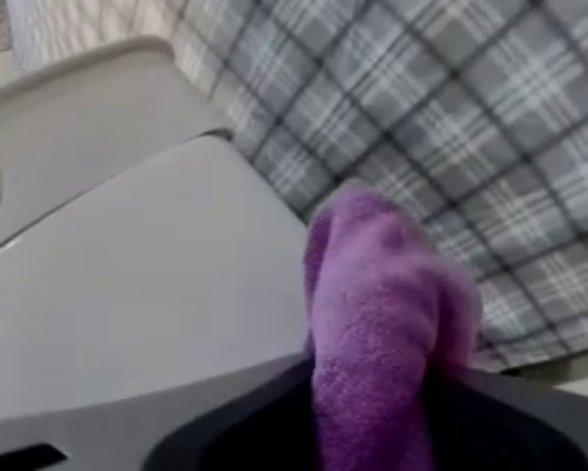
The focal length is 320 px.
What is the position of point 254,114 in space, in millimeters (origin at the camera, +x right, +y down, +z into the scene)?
(-43, -123, 321)

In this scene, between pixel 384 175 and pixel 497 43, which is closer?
pixel 497 43

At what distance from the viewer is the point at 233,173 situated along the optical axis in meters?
0.177

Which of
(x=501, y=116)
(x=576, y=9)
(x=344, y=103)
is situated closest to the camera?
(x=576, y=9)

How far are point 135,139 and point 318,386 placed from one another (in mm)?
149

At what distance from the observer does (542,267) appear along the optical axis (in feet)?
0.738

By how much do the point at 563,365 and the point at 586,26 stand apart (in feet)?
1.172

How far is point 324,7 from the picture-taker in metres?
0.215

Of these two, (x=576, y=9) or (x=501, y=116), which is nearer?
(x=576, y=9)

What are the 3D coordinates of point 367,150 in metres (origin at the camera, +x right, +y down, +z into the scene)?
(0.062, -0.074, 0.267)

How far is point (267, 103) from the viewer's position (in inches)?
11.94

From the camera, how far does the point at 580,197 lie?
175 mm

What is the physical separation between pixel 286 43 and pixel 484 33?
0.165 meters

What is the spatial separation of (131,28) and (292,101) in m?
0.275

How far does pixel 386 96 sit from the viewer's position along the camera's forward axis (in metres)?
0.228

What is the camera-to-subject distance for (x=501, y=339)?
11.63 inches

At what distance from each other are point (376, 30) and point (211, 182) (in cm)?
16.1

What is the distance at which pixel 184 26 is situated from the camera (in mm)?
313

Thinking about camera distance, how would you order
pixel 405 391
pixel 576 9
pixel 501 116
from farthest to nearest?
pixel 501 116 → pixel 576 9 → pixel 405 391

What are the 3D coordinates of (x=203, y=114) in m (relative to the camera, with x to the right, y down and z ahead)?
(-0.055, -0.070, 0.184)

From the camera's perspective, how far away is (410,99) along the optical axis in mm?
218

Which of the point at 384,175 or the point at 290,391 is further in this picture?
the point at 384,175

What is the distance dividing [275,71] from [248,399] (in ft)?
0.902
